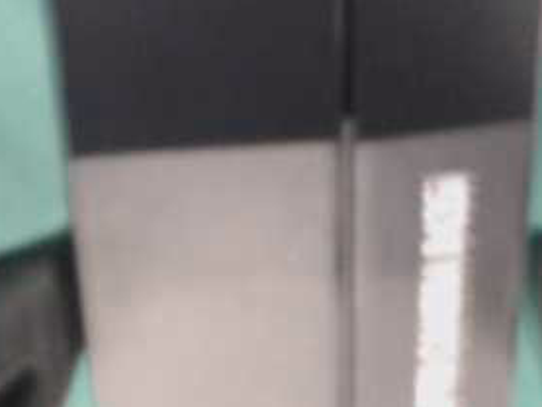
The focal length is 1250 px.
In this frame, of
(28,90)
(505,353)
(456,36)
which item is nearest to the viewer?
(456,36)

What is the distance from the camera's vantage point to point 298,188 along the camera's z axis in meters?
0.141

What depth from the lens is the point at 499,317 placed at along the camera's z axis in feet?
0.495

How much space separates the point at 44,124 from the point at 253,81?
10.5 centimetres

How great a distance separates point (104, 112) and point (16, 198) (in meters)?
0.108

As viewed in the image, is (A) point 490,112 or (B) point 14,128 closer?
(A) point 490,112

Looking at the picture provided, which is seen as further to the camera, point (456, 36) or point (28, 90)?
point (28, 90)

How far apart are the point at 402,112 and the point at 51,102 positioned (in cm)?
10.9

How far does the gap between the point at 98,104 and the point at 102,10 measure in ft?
0.036

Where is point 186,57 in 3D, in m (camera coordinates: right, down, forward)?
(-0.009, -0.016, 0.134)

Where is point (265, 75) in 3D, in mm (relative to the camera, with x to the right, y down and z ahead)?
(-1, -14, 134)

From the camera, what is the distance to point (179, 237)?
0.145 m

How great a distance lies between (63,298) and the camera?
16.4cm

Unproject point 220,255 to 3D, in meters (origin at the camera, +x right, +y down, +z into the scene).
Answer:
(-0.006, 0.006, 0.146)

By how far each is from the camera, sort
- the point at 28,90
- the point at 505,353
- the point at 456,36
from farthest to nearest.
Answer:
the point at 28,90, the point at 505,353, the point at 456,36

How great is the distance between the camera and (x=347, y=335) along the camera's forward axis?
0.497 ft

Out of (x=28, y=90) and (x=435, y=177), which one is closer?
(x=435, y=177)

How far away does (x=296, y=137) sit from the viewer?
5.43 inches

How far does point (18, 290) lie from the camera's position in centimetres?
14.6

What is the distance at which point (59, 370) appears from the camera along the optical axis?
0.162 meters

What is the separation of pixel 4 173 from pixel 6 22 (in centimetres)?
3.1

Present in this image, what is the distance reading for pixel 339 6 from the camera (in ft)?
0.428
